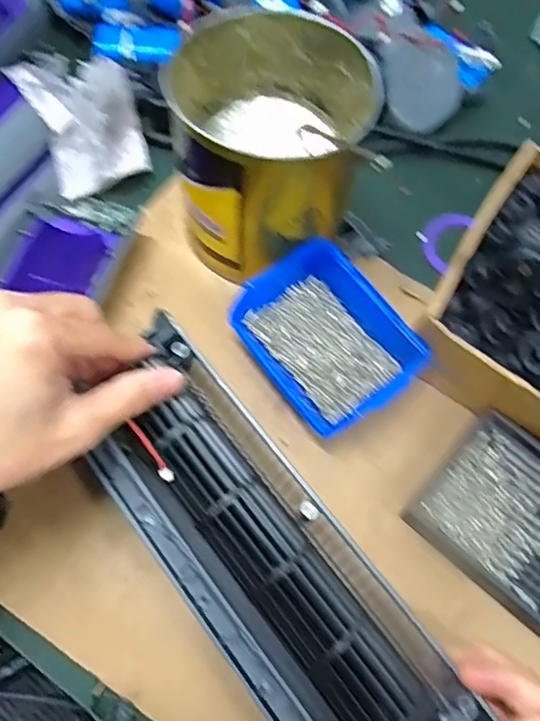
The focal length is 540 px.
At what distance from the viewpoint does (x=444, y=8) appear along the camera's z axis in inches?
20.46

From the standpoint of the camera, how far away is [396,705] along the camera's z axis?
25.1 cm

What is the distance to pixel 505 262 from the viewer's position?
13.11 inches

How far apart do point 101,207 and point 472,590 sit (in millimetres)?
362

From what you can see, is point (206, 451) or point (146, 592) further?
point (146, 592)

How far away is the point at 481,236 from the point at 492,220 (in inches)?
0.67

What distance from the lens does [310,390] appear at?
0.356 m

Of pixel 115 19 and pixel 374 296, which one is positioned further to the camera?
pixel 115 19

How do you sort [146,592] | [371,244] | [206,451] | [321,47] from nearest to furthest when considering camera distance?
[206,451] < [146,592] < [321,47] < [371,244]

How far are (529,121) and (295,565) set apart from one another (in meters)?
0.422

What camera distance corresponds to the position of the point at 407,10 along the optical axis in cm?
47.3

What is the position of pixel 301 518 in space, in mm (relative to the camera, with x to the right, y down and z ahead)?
(18, 90, 307)

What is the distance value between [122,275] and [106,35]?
0.752 feet

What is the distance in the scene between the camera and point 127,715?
296 millimetres

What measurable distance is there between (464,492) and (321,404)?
103 millimetres

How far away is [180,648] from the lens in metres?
0.305

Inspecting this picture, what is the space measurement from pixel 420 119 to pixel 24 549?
0.429m

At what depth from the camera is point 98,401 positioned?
0.257m

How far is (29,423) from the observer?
23.3 centimetres

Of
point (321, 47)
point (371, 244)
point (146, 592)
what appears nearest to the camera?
point (146, 592)

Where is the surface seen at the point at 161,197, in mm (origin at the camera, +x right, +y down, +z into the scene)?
(-84, -125, 419)

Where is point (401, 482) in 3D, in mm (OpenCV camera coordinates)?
(84, 78, 345)

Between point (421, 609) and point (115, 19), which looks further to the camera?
point (115, 19)
